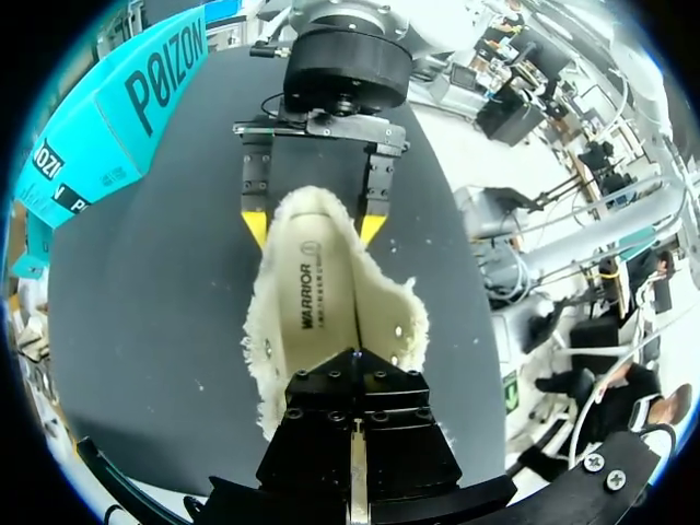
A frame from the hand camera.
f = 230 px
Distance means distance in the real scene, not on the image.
d(the spot at pixel (476, 447), the spot at pixel (436, 252)): 0.26 m
deeper object, the spot at pixel (354, 292) vs the spot at pixel (382, 293): the spot at pixel (354, 292)
depth of the spot at pixel (436, 252): 0.25 m
the spot at pixel (182, 336) distance from lens: 0.16 m
